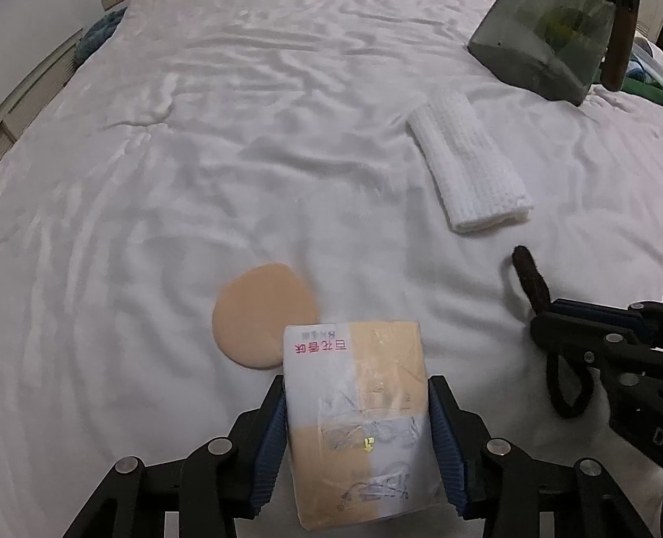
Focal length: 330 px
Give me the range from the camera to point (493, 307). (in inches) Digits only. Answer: 5.5
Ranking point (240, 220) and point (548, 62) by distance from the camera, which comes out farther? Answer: point (548, 62)
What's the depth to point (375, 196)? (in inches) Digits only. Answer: 6.9
